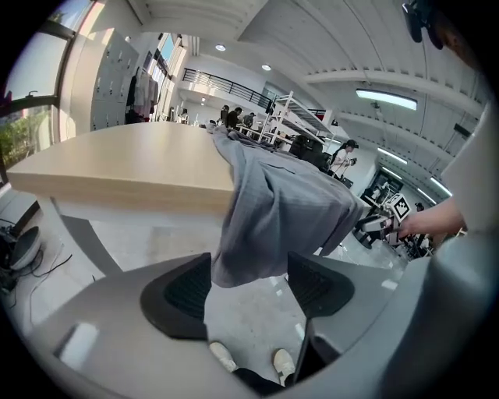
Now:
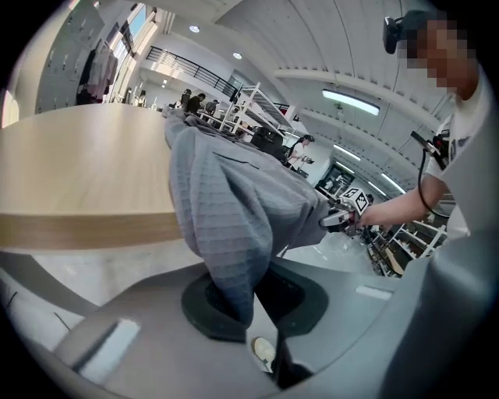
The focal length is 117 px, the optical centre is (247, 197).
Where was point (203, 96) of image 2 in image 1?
[239, 110]
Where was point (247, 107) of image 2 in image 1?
[283, 117]
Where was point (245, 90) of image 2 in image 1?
[280, 100]
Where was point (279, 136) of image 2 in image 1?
[318, 143]
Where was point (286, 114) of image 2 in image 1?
[324, 120]
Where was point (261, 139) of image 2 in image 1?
[300, 148]
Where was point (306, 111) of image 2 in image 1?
[344, 114]
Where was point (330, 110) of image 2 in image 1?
[368, 110]
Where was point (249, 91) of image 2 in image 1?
[283, 101]
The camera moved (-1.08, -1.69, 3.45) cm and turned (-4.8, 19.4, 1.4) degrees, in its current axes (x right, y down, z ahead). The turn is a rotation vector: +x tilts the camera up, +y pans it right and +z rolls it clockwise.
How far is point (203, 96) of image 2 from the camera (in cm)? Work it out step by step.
Same point in image 1: (239, 110)
Lens distortion: too large to triangulate
Estimated depth ~ 268.9 cm
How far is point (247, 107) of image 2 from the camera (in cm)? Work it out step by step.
Same point in image 1: (283, 117)
Lens distortion: too large to triangulate
Estimated depth ~ 203.5 cm
